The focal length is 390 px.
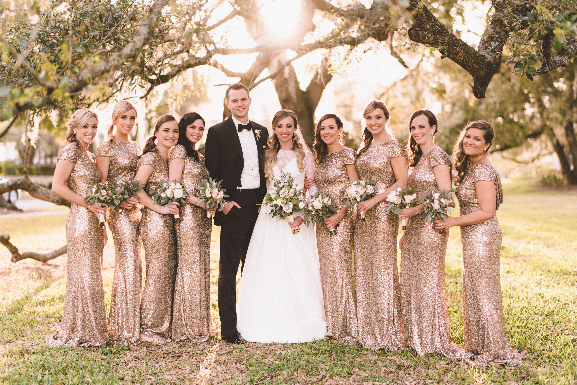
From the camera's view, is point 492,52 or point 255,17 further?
point 255,17

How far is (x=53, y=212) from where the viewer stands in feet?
64.9

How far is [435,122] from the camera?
457cm

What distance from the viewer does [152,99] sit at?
7777 millimetres

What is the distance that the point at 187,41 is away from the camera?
12.0ft

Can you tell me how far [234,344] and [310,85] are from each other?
5.62 meters

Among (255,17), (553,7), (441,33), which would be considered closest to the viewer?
(553,7)

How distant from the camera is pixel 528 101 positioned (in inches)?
930

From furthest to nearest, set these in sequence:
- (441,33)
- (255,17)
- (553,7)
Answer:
(255,17), (441,33), (553,7)

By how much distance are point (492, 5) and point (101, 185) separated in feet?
16.2

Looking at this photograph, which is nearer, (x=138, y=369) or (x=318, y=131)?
(x=138, y=369)

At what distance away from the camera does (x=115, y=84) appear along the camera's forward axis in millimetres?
3354

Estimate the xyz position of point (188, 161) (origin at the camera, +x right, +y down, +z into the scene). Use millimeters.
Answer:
(-1270, -390, 4918)

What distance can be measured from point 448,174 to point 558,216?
1387cm

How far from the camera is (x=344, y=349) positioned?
4.56 m

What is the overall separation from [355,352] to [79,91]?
382 centimetres

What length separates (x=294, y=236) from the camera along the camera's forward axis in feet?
16.6

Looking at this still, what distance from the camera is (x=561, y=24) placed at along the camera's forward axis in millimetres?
2850

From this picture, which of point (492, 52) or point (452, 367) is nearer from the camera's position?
point (452, 367)

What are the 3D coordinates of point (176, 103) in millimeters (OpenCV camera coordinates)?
(-2346, -1878, 8172)

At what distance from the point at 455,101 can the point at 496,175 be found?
19.0 metres

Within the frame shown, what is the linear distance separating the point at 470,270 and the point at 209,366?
3036mm

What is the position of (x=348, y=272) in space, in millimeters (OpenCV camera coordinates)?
(753, 1004, 4859)
